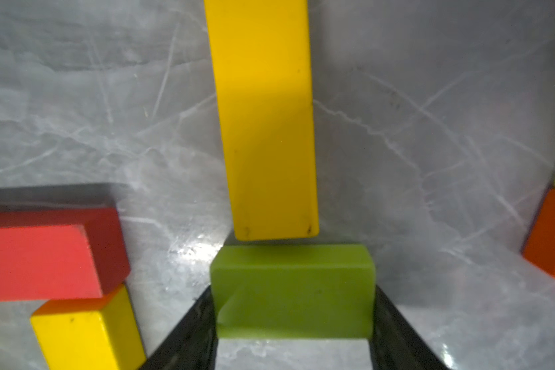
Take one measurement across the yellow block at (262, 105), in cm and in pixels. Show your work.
Physical size ≈ 2.9 cm
Opposite edges: (218, 108), (311, 103)
Size in the image = sqrt((311 - 218)^2 + (108 - 103)^2) = 93 px
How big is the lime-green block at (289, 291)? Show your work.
Physical size ≈ 5.8 cm
Opposite edges: (212, 292), (374, 291)
Size in the image = sqrt((374 - 212)^2 + (292 - 291)^2) = 162 px
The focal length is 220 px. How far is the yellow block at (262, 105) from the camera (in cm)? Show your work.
Distance from the camera = focal length * physical size / size in the image = 220 * 2.9 / 93 = 6.9 cm
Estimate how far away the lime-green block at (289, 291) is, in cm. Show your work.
Distance from the camera = focal length * physical size / size in the image = 220 * 5.8 / 162 = 7.9 cm
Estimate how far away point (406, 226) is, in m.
0.09
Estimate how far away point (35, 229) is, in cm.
8.0
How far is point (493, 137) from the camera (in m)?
0.08
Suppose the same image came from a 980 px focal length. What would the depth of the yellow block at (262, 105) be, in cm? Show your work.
Distance from the camera = focal length * physical size / size in the image = 980 * 2.9 / 93 = 30.6 cm
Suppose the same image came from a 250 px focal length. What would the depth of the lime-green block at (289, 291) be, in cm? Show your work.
Distance from the camera = focal length * physical size / size in the image = 250 * 5.8 / 162 = 9.0 cm
